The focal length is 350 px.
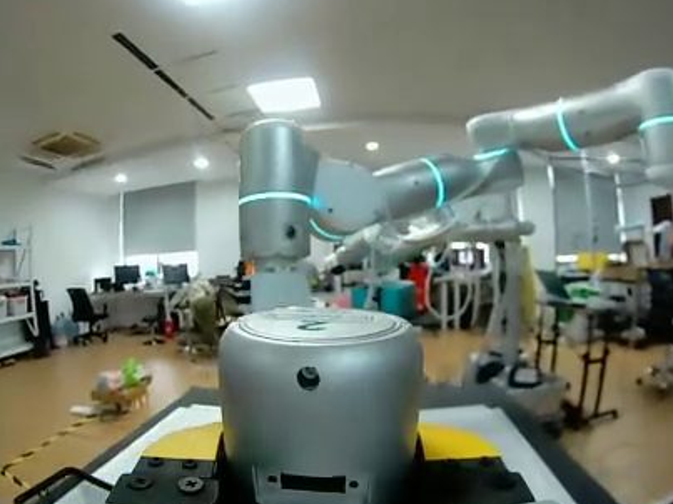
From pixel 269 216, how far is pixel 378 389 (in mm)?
388

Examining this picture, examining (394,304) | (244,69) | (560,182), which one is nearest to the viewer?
(394,304)

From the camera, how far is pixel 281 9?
6.121ft

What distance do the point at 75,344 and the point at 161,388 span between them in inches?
99.82

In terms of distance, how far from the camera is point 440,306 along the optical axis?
468.4 centimetres

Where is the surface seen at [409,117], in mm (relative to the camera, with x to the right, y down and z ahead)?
(839, -1542, 3784)

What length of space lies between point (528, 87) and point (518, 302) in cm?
221.1

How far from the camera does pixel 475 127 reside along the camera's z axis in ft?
2.153

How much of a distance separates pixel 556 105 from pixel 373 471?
679 mm

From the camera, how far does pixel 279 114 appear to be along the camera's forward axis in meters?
3.611

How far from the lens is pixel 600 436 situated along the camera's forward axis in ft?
4.597

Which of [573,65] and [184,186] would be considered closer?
[573,65]

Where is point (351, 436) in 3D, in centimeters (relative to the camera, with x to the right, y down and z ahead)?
(0.3, 3.8, 6.7)

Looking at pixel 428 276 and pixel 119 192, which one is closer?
pixel 428 276

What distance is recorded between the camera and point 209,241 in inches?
200.65

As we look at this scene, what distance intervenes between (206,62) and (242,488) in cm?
295.4

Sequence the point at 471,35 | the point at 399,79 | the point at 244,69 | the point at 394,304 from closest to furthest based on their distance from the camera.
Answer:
the point at 394,304 < the point at 471,35 < the point at 244,69 < the point at 399,79

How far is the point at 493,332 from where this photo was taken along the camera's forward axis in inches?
79.20

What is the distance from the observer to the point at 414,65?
2.666m

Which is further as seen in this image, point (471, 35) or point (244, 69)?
point (244, 69)

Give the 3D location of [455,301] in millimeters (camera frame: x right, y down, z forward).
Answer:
(1574, 639, 4479)

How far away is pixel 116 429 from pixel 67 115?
2.937 m

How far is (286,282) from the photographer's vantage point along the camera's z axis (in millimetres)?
450
